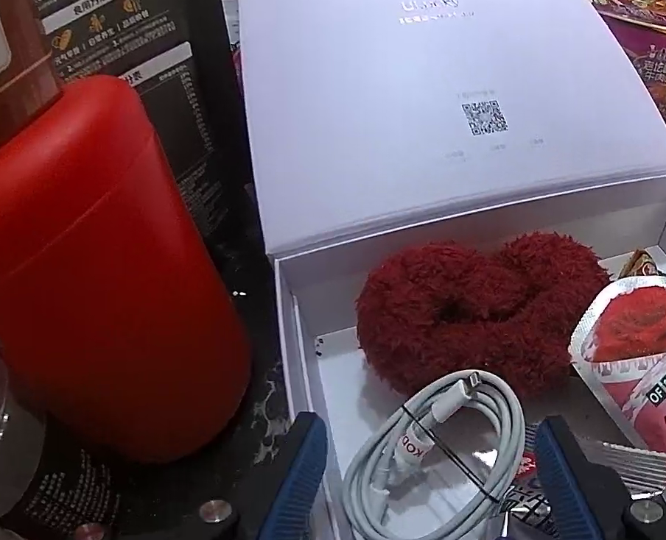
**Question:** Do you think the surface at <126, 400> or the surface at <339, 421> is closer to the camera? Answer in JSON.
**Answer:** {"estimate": "surface at <126, 400>"}

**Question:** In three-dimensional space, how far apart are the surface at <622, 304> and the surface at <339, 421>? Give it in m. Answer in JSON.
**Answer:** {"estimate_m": 0.128}

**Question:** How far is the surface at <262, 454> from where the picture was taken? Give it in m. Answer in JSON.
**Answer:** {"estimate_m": 0.191}

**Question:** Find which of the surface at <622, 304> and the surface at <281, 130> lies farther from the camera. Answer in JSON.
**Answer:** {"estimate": "surface at <281, 130>"}

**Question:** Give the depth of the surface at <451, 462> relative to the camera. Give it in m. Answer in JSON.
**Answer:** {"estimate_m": 0.166}

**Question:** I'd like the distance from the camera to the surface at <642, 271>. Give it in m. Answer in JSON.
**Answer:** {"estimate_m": 0.161}

